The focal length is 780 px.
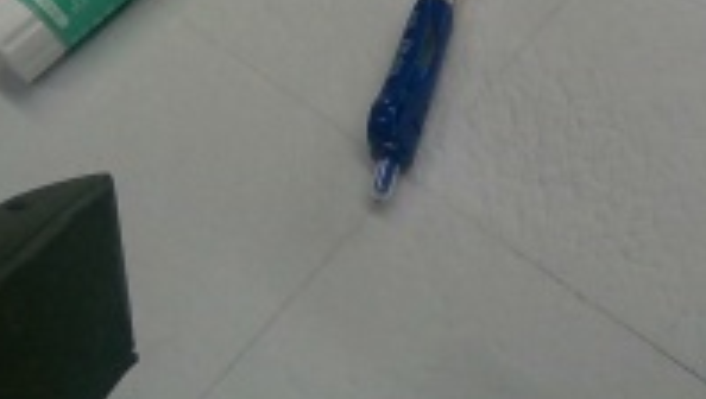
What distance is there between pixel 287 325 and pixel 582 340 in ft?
0.230

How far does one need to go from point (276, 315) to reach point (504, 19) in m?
0.105

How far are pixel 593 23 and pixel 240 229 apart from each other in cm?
11.4

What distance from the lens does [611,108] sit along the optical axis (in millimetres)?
200

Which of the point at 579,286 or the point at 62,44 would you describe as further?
the point at 62,44

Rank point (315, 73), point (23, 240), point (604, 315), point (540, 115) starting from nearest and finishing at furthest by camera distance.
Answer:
1. point (23, 240)
2. point (604, 315)
3. point (540, 115)
4. point (315, 73)

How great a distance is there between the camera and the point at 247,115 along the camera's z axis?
222 millimetres

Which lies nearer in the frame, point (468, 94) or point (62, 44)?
point (468, 94)

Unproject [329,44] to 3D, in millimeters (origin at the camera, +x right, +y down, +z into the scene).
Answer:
(-6, -46, 228)

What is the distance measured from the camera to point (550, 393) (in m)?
0.172

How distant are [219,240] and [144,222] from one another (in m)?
0.022

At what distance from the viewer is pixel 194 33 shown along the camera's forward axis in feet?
0.785

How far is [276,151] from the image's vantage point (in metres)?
0.215

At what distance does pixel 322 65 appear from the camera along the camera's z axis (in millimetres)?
225

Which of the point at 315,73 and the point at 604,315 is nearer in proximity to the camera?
the point at 604,315

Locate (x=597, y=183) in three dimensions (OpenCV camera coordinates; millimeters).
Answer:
(62, -4, 192)

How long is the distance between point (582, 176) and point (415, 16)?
6.4 cm

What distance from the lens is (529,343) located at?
0.178 meters

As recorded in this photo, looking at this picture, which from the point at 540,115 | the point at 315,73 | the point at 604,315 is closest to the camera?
the point at 604,315

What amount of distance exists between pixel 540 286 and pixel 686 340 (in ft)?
0.115

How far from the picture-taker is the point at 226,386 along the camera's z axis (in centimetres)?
18.8

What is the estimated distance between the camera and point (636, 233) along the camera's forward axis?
7.23 inches

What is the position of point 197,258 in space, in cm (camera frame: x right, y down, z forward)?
(-3.9, 1.5, 20.5)
